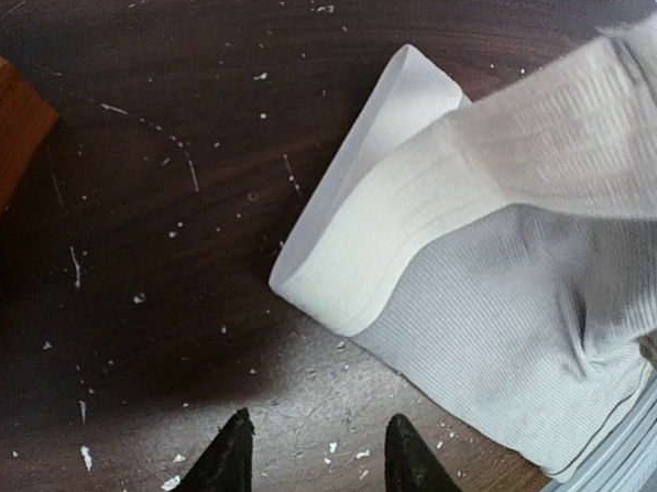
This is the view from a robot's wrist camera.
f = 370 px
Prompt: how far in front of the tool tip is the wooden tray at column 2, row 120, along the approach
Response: approx. 0.029 metres

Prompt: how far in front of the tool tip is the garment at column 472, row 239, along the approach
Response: approx. 0.079 metres

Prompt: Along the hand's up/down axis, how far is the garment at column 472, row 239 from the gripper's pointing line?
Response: up: 0.023 metres

